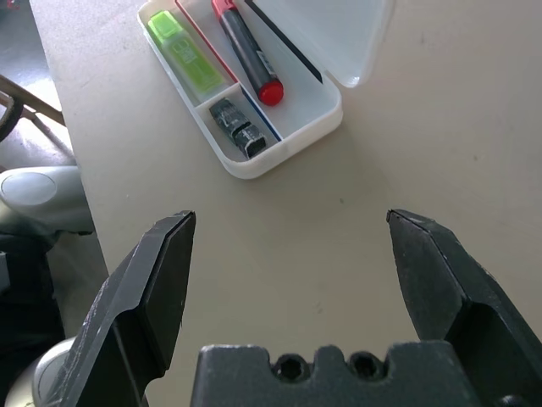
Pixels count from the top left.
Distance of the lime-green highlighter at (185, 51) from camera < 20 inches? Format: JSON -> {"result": true}
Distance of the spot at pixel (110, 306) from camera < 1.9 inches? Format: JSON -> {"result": false}
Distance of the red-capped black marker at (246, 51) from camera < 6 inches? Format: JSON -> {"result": false}
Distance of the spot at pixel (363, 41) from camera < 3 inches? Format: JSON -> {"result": false}
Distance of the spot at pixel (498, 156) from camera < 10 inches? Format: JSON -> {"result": true}
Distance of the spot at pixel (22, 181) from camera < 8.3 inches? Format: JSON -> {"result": false}
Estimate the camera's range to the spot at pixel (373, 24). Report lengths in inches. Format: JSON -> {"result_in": 7}
